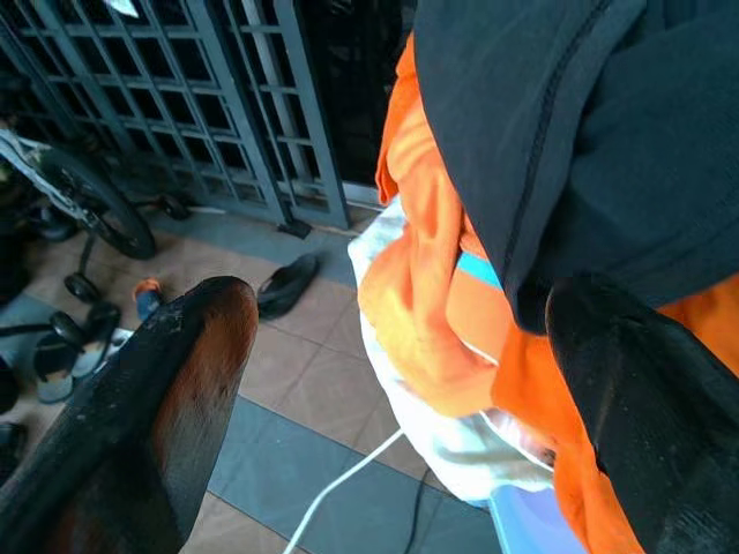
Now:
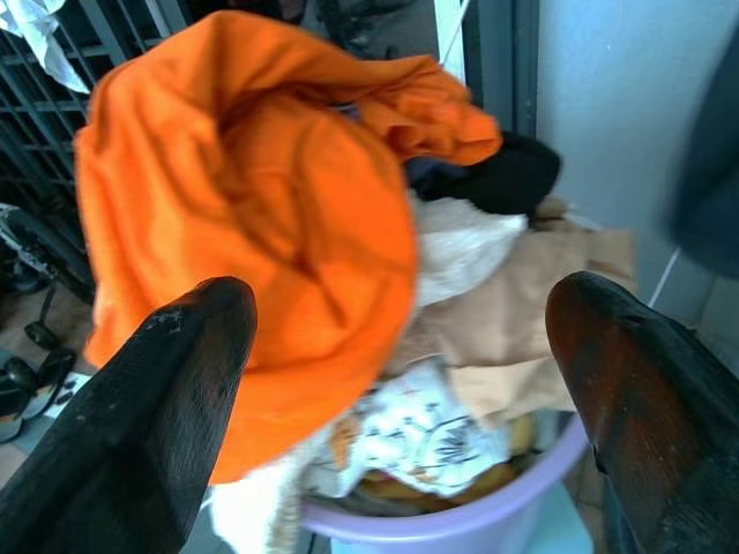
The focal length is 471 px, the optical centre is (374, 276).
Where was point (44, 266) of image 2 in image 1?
[84, 212]
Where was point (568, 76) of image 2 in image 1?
out of view
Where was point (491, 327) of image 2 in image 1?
out of view
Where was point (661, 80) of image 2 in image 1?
out of view
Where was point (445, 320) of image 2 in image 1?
out of view
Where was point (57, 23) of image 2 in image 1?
out of view
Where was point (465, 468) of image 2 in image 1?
out of view
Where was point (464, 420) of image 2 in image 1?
out of view
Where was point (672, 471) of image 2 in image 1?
on the gripper
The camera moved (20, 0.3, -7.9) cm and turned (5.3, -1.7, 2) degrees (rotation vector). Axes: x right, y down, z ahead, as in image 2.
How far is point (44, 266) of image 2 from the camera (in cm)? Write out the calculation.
Match in image 1: (84, 212)
Lens distortion: small
Without the rotation = (84, 212) rotated by (-5.3, 1.7, -2) degrees = (104, 266)
Parallax in x = 104 - 44 = 60 px
Pixels from centre = 104 - 374 = -270 px
Depth = (focal length × move right - pixels from centre × move ahead) / parallax = (471 × 20 - (-270) × (-7.9)) / 60 = (9420 - 2133) / 60 = 7287 / 60 = 121.5 cm
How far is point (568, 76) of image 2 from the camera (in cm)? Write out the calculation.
Match in image 1: out of view, so can't triangulate
Depth by eye ≈ 72.9 cm
